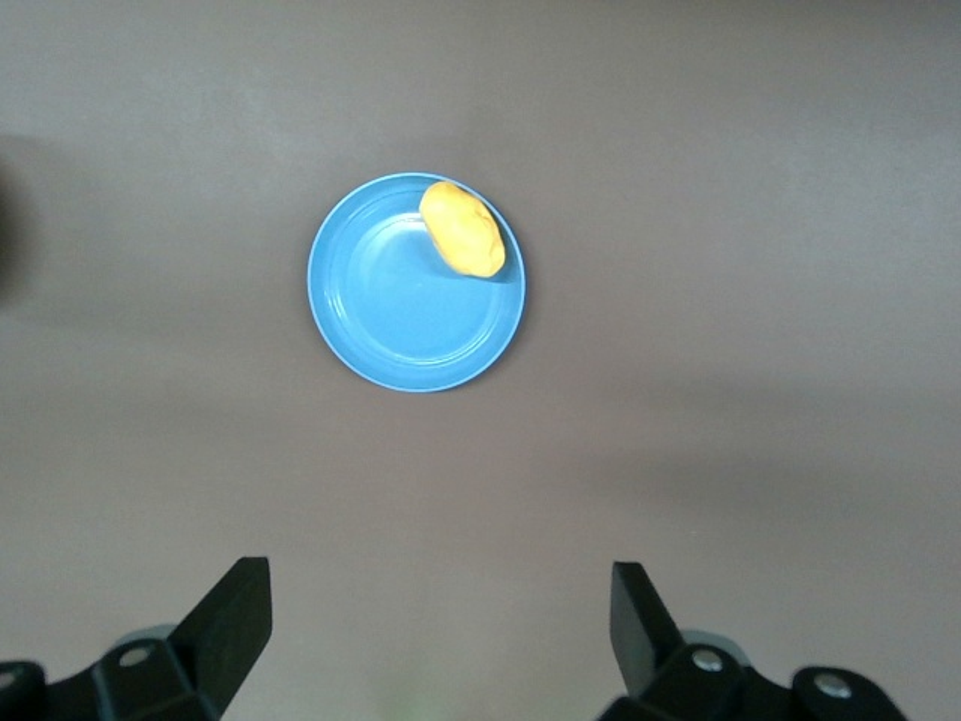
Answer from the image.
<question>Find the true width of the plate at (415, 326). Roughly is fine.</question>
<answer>About 0.20 meters.</answer>
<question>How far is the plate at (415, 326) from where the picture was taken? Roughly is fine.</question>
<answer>About 0.56 meters.</answer>
